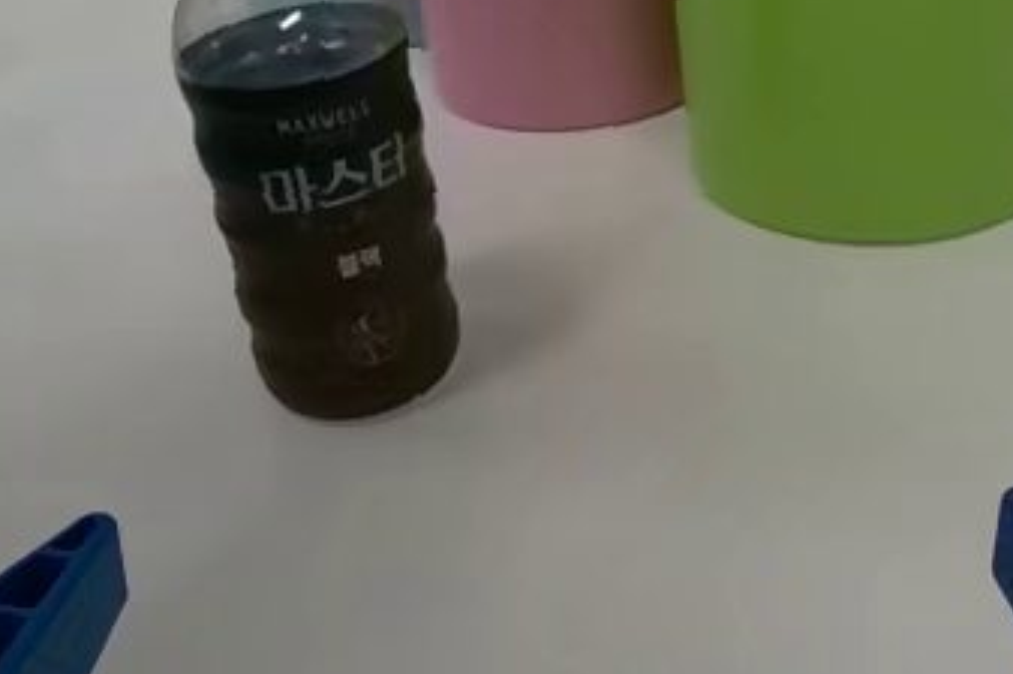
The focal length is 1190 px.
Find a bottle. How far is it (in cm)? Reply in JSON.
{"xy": [311, 148], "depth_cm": 32.7}
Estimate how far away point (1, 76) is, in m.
0.688
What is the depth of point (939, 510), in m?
0.322
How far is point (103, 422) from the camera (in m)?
0.391
